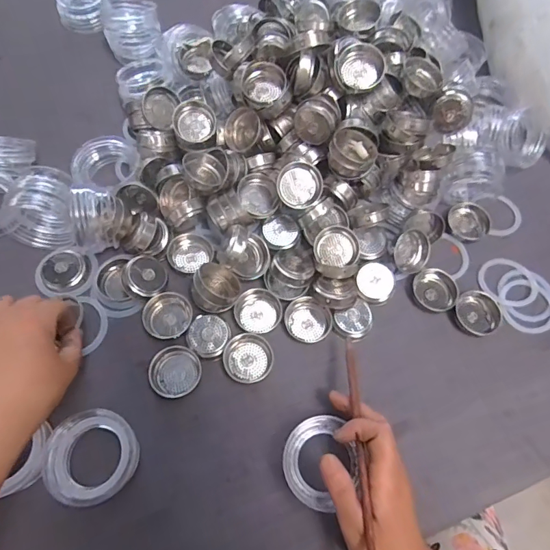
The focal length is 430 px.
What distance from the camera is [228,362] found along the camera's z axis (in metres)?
0.39

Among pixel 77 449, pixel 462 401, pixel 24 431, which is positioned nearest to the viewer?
pixel 24 431

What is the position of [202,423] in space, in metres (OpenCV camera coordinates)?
(-0.063, 0.129, 0.374)

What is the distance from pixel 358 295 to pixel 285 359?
0.310ft

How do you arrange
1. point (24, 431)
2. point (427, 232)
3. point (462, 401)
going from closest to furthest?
point (24, 431) < point (462, 401) < point (427, 232)

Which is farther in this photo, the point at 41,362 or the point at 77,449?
the point at 77,449

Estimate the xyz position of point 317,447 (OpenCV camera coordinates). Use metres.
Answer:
(0.036, 0.148, 0.366)

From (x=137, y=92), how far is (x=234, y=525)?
0.47m

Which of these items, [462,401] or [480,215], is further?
[480,215]

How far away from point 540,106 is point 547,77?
31mm

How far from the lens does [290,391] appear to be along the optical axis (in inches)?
15.49

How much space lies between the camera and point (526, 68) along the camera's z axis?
50.9 centimetres

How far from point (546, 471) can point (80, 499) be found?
15.37 inches

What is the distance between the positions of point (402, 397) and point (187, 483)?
0.667 feet

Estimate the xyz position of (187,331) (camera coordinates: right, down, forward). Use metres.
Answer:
(-0.083, 0.053, 0.402)

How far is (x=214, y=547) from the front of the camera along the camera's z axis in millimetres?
337

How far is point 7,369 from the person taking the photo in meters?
0.29

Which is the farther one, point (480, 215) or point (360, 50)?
point (480, 215)

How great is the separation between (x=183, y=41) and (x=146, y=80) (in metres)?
0.06

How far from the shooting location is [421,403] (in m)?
0.39

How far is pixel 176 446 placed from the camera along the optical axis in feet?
1.20

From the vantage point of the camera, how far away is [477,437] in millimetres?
384

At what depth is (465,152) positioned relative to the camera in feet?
1.54
